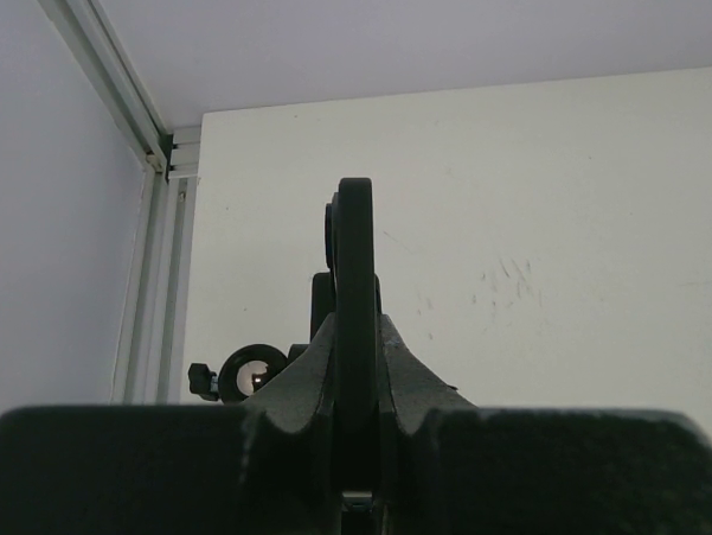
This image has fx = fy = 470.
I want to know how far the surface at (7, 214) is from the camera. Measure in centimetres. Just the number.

29

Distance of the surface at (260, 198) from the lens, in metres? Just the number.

0.43

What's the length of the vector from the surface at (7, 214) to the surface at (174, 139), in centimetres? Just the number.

23

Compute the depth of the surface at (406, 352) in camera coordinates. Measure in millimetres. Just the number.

107

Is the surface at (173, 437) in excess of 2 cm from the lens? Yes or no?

yes

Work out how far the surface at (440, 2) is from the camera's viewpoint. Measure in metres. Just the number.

0.41

